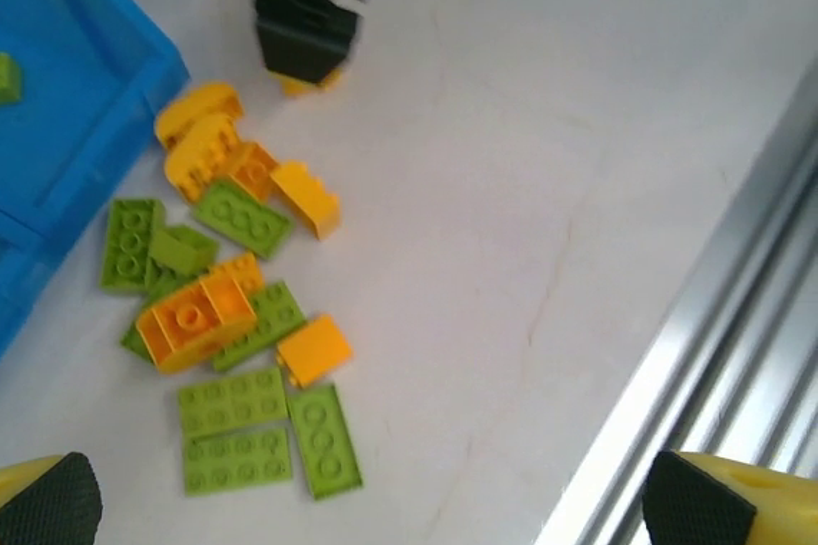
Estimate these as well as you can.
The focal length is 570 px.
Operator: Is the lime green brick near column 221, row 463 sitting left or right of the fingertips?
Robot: Left.
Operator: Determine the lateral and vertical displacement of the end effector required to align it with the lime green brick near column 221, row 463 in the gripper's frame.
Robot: Left: 8.6 centimeters; down: 17.7 centimeters.
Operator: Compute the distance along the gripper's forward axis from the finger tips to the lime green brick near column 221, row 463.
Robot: 18.5 centimeters.
